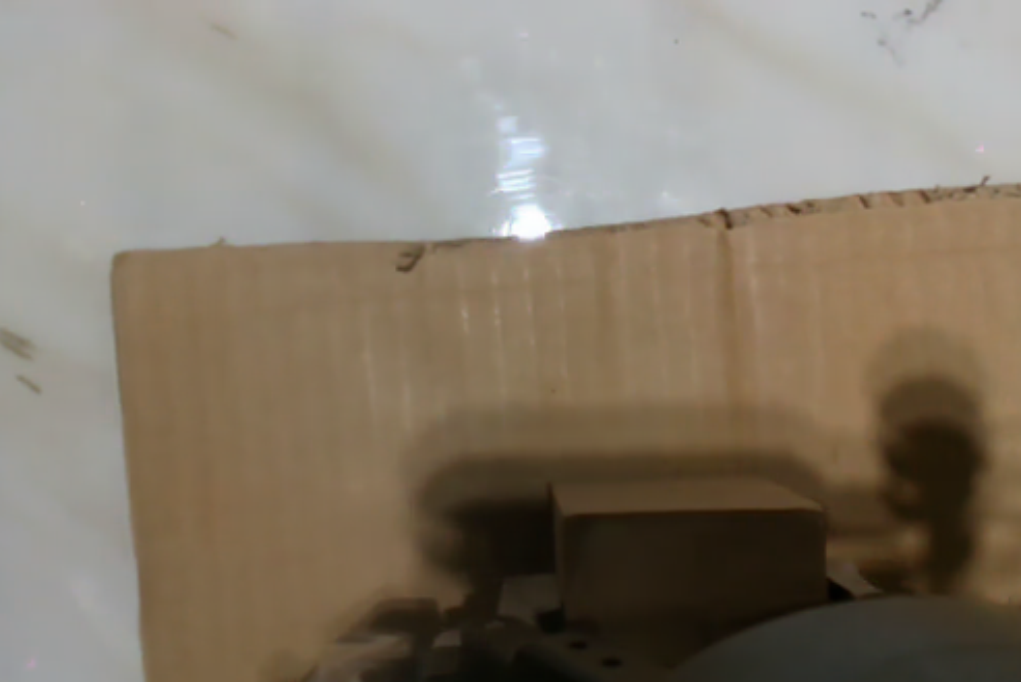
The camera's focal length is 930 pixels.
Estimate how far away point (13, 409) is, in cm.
23.3
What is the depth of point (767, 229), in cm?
23.0
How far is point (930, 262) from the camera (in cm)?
23.0
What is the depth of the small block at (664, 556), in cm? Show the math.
Real span ~ 4.5 cm
Edge pixels: (557, 560), (824, 552)
Span in the image = sqrt((824 - 557)**2 + (560 - 552)**2) = 267 px
Distance from the camera = focal length * real span / span in the image = 930 * 4.5 / 267 = 15.7 cm
